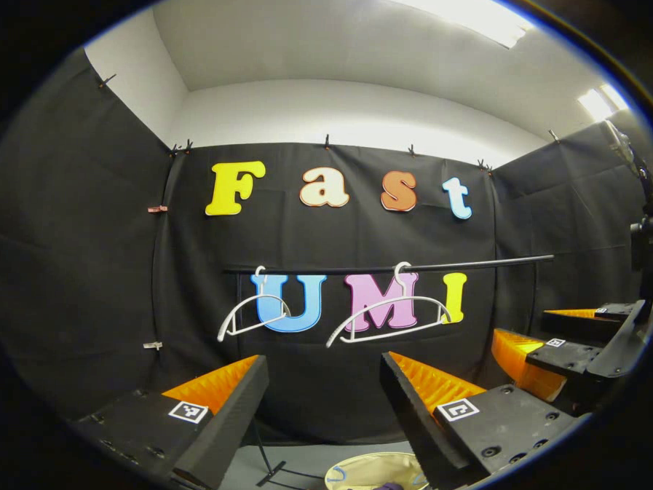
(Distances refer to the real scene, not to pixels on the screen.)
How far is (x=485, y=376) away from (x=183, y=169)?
2067 mm

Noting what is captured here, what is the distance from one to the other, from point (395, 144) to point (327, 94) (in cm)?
78.0

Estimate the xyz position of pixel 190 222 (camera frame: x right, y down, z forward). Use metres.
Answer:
(-0.640, -0.122, 0.959)

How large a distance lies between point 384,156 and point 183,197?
3.368 feet

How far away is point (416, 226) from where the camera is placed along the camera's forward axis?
991 millimetres

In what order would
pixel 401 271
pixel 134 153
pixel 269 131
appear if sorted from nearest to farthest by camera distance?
pixel 401 271
pixel 134 153
pixel 269 131

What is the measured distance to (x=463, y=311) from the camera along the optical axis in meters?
0.94

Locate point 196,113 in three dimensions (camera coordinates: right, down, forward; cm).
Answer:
(-101.4, -118.2, 133.6)

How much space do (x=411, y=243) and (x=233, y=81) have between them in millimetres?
2078

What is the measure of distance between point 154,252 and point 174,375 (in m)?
0.71

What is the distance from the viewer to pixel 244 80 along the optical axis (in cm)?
145.7

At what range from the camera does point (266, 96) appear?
139.5 centimetres

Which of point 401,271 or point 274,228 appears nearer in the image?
point 401,271

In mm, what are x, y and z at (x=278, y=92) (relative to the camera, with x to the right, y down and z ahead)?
(-363, -1351, 1414)

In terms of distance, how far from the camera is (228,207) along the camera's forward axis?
0.99m

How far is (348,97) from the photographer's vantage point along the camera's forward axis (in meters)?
1.44

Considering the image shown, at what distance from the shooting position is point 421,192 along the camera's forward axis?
102.0 centimetres

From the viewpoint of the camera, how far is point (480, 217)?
3.334 feet

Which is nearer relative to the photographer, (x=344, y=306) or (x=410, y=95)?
(x=344, y=306)

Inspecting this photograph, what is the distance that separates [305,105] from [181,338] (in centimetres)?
179.7

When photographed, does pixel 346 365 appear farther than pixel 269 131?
No

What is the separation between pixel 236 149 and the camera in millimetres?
1048

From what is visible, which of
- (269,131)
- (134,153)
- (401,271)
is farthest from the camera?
(269,131)
